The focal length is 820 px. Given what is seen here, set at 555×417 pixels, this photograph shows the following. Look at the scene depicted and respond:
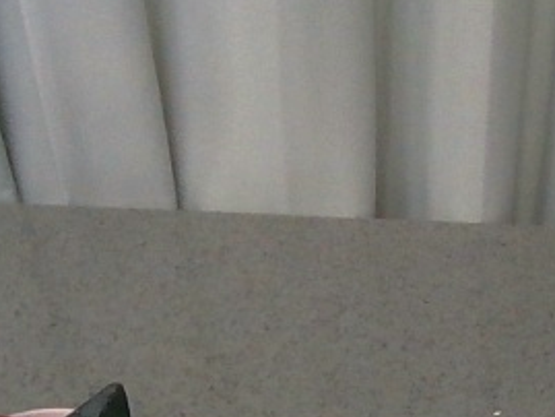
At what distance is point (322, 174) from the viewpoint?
706 millimetres

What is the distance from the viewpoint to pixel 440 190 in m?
0.712

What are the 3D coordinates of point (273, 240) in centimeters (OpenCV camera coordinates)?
(-0.2, 2.7, 68.7)

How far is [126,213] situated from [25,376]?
0.678 ft

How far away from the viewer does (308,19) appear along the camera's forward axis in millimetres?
631

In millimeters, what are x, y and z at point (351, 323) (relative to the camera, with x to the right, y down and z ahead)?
(54, 82, 586)

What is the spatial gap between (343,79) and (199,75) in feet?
0.394

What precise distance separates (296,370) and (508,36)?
30.5cm

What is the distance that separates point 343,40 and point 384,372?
0.263 metres

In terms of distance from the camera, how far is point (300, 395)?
0.525 meters

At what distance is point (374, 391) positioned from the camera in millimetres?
522

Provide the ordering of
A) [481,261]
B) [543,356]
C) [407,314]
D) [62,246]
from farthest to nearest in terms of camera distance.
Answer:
[62,246], [481,261], [407,314], [543,356]

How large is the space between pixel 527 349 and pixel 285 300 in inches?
7.08

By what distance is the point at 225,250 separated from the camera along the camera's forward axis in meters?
0.679

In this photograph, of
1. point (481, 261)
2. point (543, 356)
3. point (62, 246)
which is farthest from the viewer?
point (62, 246)

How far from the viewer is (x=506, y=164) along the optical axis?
0.690m

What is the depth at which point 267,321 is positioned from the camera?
594mm

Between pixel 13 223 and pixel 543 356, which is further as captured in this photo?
pixel 13 223

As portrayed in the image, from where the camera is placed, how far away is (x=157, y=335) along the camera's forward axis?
590 millimetres

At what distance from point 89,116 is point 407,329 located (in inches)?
12.58

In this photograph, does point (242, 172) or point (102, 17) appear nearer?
point (102, 17)

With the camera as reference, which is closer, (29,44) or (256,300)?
(256,300)

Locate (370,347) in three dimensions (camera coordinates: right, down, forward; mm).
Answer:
(64, 95, 559)
